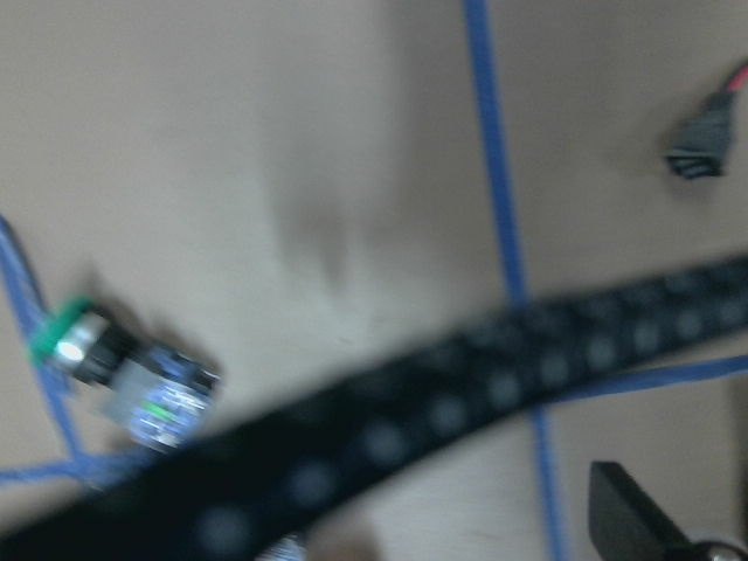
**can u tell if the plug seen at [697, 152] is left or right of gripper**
right

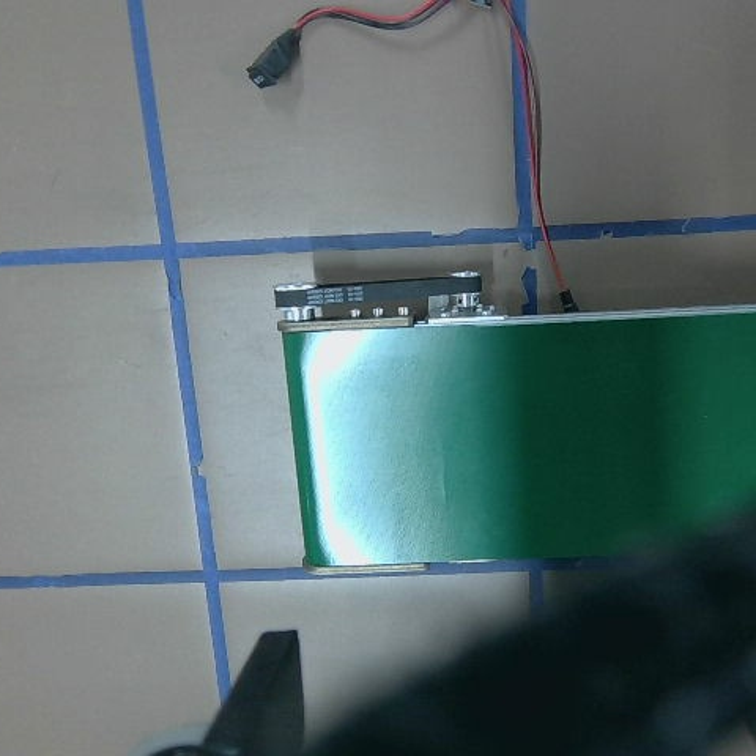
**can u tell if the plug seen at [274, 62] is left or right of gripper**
left

